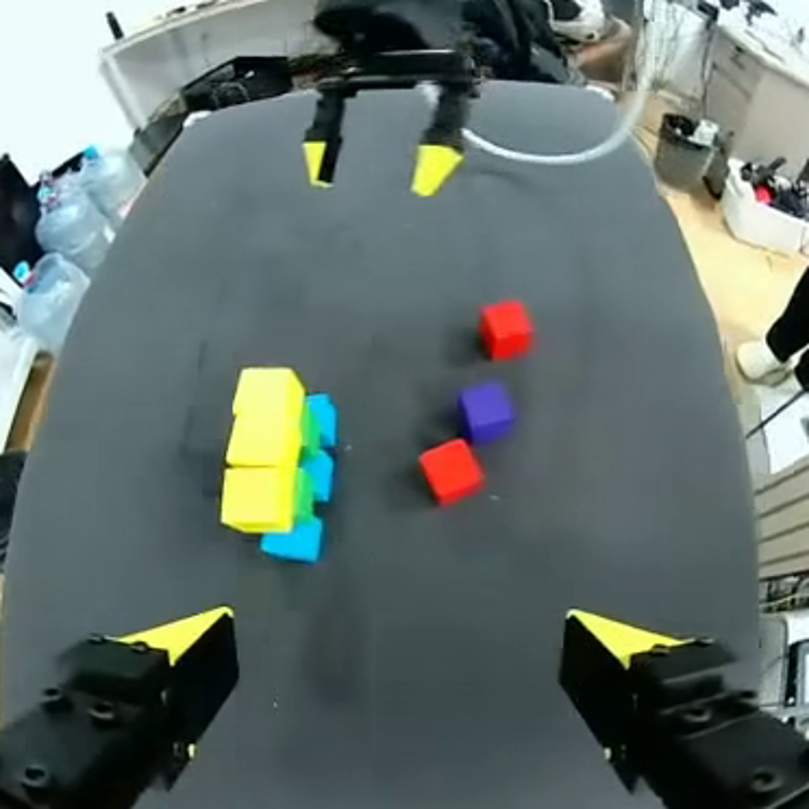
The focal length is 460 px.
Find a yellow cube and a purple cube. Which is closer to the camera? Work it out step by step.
Yellow cube: at (257, 494), depth ≈ 23.5 cm
Purple cube: at (486, 405), depth ≈ 30.3 cm
Comparison: 23.5 < 30.3
Closer: yellow cube
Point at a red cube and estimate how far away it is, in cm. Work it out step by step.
Pixel: (503, 325)
Opposite edges: (499, 302), (512, 355)
Size in pixels = √((512 − 499)² + (355 − 302)²) = 55 px
Actual size ≈ 4.1 cm
Depth = focal length × actual size ÷ size in pixels = 460 × 4.1 ÷ 55 = 34.3 cm
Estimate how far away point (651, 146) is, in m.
1.55
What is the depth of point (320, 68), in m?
2.09
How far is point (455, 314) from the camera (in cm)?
36.7
